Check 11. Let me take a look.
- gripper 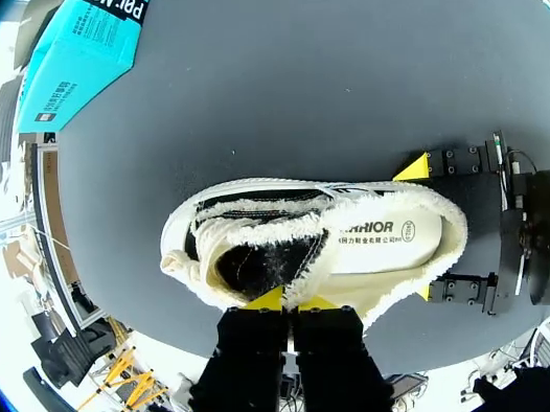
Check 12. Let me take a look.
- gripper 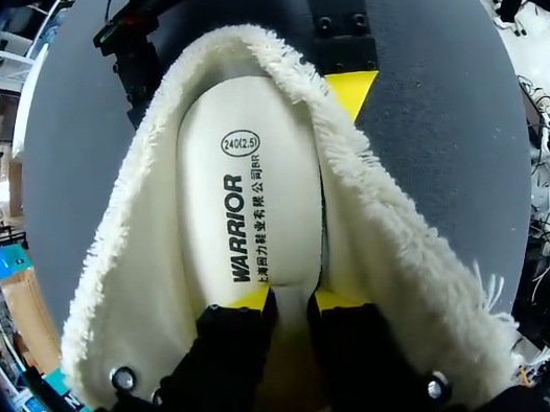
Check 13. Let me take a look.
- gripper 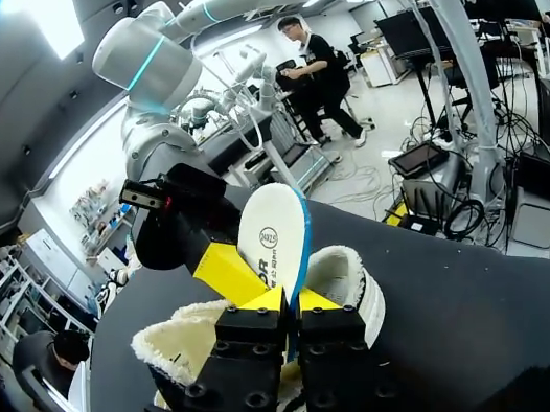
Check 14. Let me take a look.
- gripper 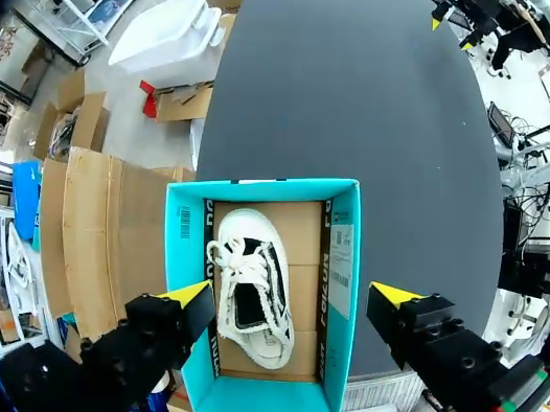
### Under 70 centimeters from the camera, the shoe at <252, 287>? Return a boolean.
true

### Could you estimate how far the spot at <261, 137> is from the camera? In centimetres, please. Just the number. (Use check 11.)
19.4

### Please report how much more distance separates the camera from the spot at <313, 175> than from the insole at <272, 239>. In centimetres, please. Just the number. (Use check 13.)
166.7

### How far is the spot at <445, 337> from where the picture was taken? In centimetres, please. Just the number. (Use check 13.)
9.7

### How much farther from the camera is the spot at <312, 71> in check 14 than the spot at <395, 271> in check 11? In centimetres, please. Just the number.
24.3

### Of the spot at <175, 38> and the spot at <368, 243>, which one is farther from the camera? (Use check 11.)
spot at <175, 38>

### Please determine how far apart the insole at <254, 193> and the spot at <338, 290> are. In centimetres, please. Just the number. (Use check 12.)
5.2

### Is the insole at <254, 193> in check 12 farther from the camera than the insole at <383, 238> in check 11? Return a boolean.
false

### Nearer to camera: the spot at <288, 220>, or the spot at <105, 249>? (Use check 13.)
spot at <288, 220>

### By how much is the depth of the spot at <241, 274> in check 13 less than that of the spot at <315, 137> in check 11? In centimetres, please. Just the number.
6.7

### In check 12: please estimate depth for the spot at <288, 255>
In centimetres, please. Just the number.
8.9

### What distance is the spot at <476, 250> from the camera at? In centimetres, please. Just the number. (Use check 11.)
15.1

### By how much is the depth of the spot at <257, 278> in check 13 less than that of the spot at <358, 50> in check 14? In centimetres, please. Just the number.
27.0

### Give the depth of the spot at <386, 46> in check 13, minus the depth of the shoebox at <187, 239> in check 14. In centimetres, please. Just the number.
230.6

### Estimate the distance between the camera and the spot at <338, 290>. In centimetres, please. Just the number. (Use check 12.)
8.3

